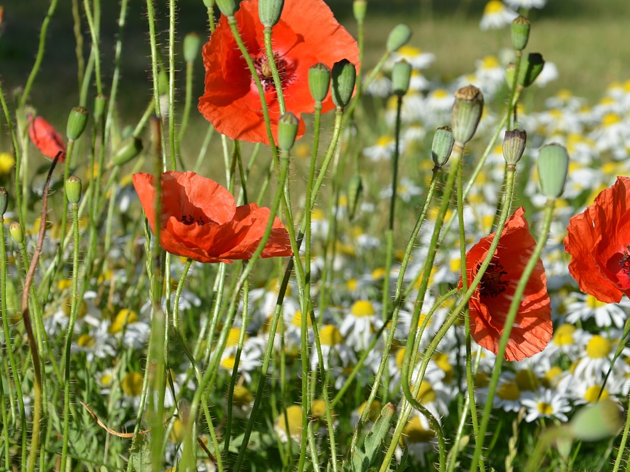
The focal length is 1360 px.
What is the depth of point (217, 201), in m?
0.504
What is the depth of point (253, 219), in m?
0.474
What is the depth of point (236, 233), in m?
0.469
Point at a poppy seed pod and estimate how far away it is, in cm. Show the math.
Position in the image: (466, 114)
Endpoints: (460, 146), (472, 85)
Span in the image = √((472 − 460)² + (146 − 85)²) = 62 px
Real span ≈ 1.9 cm
Depth = focal length × real span / span in the image = 1360 × 1.9 / 62 = 41.7 cm
